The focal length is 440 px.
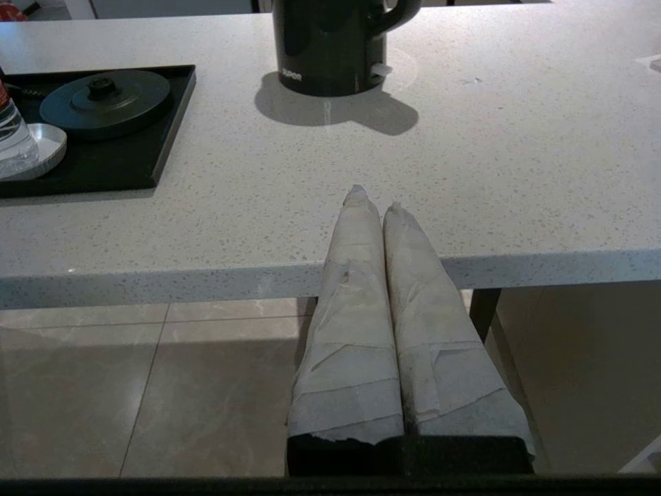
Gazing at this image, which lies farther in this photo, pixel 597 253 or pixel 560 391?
pixel 560 391

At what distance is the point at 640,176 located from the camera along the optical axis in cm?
38.2

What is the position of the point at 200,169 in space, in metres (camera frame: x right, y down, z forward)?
(-0.121, -0.073, 0.415)

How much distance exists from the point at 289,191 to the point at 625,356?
0.64m

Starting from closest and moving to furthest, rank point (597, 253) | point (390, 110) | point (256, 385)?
point (597, 253) < point (390, 110) < point (256, 385)

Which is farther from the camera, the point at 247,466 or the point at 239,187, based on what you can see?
the point at 247,466

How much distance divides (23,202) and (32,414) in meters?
0.99

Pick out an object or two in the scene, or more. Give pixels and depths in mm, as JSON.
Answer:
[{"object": "black kettle tray", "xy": [127, 162], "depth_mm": 425}]

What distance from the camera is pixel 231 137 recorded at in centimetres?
45.4

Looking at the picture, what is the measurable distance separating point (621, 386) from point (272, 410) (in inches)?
30.19

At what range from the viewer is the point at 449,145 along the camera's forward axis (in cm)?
42.8

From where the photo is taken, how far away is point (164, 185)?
0.40 metres

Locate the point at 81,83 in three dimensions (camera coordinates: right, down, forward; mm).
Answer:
(-288, -190, 518)

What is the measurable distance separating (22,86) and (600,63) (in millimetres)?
734

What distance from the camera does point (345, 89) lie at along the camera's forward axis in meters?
0.51

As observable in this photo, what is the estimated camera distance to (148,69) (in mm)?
561

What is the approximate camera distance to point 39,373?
1204 millimetres

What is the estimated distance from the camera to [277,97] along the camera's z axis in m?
0.52
